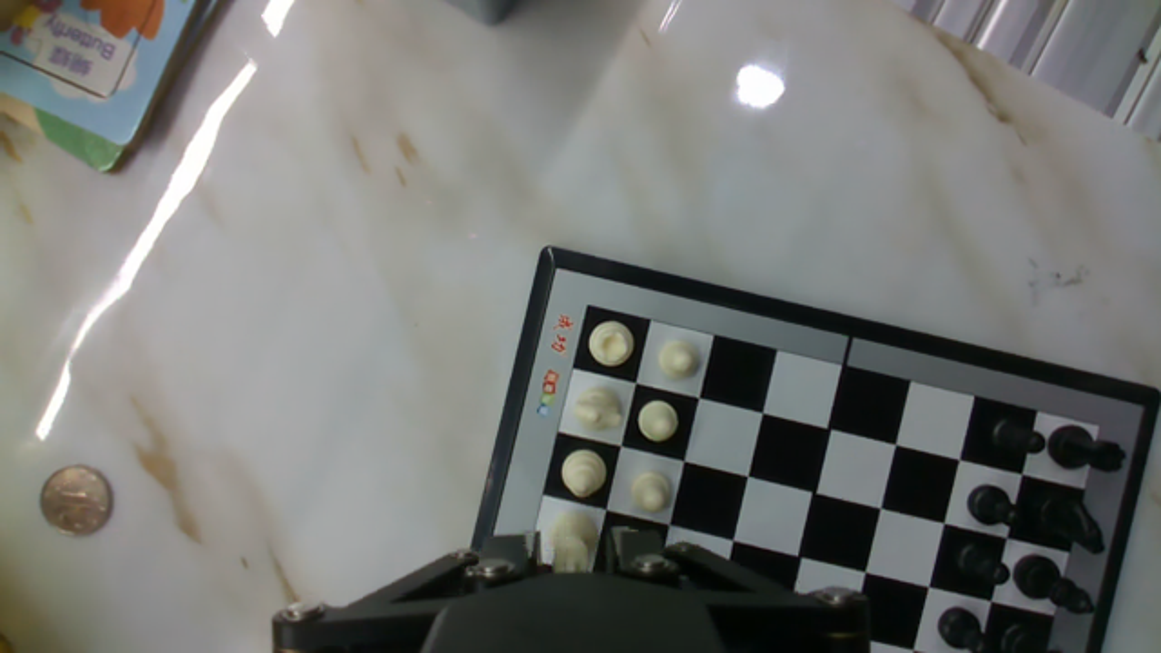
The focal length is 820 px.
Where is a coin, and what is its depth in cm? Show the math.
Location: (75, 494)
Endpoints: (40, 500), (113, 500)
Apparent size = 113 − 40 = 73 px
True size ≈ 2.6 cm
Depth = focal length × true size / apparent size = 820 × 2.6 / 73 = 29.2 cm
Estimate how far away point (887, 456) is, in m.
0.282
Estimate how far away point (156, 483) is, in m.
0.295
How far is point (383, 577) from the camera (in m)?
0.296
